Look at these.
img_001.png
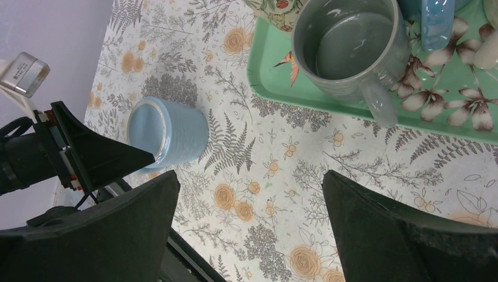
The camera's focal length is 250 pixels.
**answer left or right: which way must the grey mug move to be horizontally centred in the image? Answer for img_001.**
Left.

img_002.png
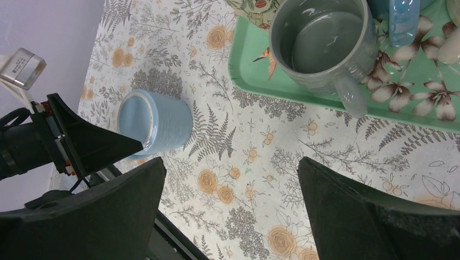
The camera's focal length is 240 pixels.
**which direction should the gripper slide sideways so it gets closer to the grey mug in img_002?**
Right.

